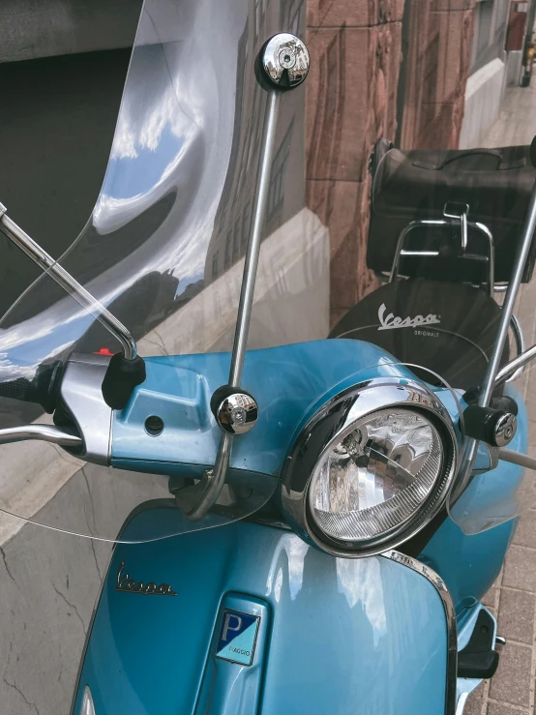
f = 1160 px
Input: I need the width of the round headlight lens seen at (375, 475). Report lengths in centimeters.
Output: Around 14.7 cm
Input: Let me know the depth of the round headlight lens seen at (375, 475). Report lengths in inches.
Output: Around 44.1 in
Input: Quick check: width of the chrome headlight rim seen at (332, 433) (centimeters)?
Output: Around 17.4 cm
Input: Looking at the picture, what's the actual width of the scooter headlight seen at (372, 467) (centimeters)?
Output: Around 17.8 cm
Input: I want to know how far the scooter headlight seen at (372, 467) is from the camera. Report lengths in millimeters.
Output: Around 1114 mm
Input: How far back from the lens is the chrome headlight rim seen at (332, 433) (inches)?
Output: Around 40.3 in
